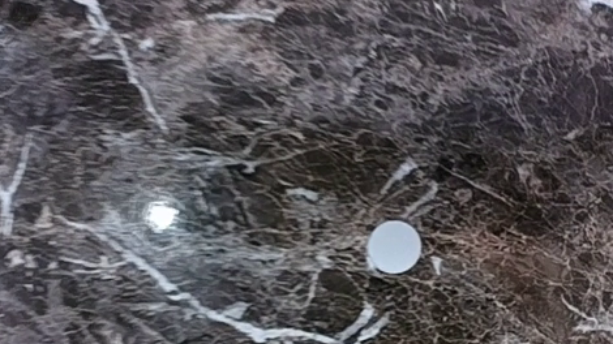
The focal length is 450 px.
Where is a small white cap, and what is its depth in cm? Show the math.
Pixel: (394, 245)
Edges: (368, 246), (420, 246)
Span in pixels = 420 - 368 = 52 px
True span ≈ 2.5 cm
Depth = focal length · true span / span in pixels = 450 · 2.5 / 52 = 21.6 cm
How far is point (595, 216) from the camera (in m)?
0.201
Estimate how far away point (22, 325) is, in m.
0.241
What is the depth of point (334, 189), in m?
0.222
